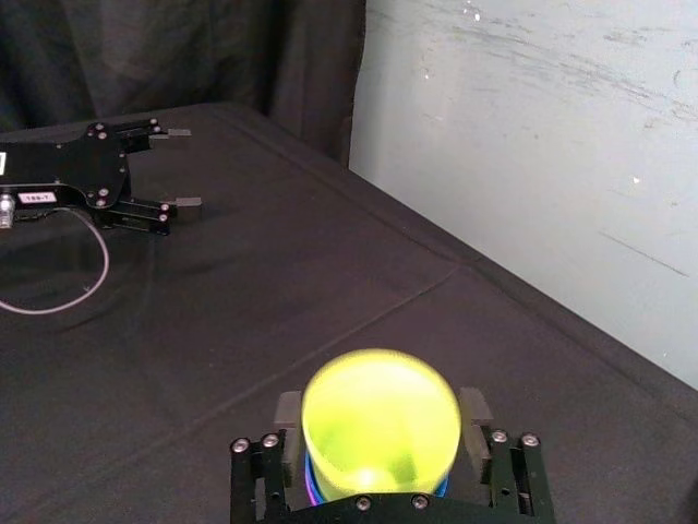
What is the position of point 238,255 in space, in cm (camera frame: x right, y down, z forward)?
(-11.8, -1.3, 44.3)

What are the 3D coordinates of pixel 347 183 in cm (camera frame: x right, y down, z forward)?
(-0.8, -11.4, 57.9)

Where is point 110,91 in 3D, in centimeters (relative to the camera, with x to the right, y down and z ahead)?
(-38.8, -28.5, 68.1)

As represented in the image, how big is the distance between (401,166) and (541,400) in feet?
2.173

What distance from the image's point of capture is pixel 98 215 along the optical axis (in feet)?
1.021

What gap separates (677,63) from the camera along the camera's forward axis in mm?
489

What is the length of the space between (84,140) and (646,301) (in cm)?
69.6

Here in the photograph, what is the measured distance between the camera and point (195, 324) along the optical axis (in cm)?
36.5

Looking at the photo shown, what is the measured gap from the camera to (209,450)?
11.08 inches

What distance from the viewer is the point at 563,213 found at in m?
0.659

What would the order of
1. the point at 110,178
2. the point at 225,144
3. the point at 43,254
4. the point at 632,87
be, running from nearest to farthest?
the point at 110,178, the point at 43,254, the point at 632,87, the point at 225,144

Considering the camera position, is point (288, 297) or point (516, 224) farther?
point (516, 224)

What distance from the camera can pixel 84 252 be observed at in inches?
16.74

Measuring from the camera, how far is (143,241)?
448mm

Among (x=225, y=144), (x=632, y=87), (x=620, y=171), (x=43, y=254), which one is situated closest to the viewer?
(x=43, y=254)

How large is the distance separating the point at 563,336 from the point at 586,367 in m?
0.034

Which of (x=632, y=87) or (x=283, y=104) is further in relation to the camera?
(x=283, y=104)

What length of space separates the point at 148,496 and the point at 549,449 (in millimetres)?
265

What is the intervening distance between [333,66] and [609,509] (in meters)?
0.746

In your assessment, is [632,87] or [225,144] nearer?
[632,87]

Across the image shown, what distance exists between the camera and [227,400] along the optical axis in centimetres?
31.1

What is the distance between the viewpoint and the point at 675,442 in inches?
12.28

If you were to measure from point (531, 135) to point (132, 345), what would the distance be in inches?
24.07
